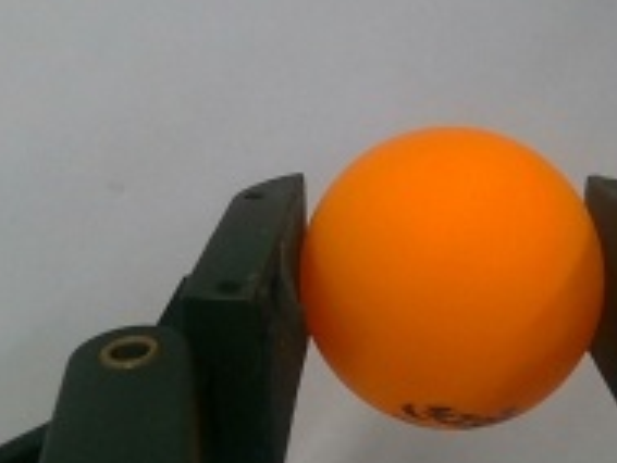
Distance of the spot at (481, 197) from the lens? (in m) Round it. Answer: 0.08m
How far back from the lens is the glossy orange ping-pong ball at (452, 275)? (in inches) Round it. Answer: 3in
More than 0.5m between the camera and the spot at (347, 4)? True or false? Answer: false
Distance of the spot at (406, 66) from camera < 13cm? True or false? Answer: false
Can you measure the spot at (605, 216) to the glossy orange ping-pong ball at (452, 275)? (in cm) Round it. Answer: 3cm
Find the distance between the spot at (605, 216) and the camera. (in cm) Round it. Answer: 9cm
